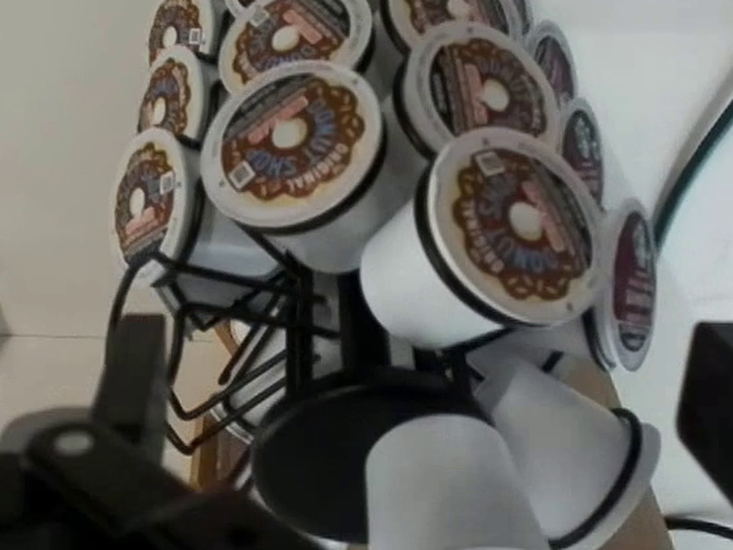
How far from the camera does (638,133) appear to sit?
0.600m

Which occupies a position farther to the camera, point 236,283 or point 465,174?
point 236,283

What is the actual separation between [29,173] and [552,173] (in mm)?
433

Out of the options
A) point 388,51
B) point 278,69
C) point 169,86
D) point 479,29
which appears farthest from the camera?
point 169,86

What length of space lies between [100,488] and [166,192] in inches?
7.38

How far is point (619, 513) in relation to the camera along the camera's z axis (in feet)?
0.918

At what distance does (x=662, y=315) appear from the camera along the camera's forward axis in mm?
703

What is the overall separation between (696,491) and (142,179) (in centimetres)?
66.6

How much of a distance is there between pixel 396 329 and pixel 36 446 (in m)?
0.153

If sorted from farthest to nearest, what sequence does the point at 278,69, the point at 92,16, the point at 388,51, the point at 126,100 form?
the point at 126,100, the point at 92,16, the point at 388,51, the point at 278,69

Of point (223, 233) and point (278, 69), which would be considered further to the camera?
point (223, 233)

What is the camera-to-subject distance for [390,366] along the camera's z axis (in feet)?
0.814

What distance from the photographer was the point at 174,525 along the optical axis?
9.1 cm

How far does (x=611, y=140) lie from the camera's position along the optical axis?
1.983ft

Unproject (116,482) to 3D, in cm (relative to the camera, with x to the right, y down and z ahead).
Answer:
(-2.8, 2.3, 10.5)

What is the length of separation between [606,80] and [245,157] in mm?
375

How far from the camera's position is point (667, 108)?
0.590 m

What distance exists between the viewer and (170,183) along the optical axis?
11.10 inches

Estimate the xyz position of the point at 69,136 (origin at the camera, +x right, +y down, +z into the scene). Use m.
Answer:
(-0.183, -0.085, 0.574)

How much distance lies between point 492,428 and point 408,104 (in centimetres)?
8.8

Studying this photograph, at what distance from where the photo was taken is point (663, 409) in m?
0.765

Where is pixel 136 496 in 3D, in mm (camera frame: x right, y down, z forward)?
(-24, 23, 100)

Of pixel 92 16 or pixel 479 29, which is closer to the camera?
pixel 479 29
